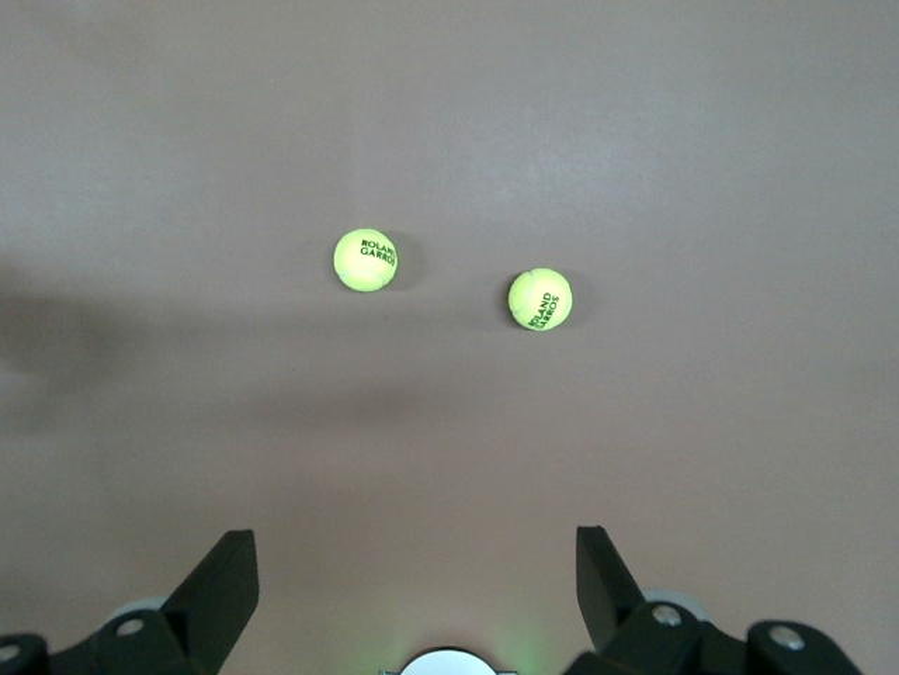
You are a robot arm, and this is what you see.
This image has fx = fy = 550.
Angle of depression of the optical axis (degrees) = 79
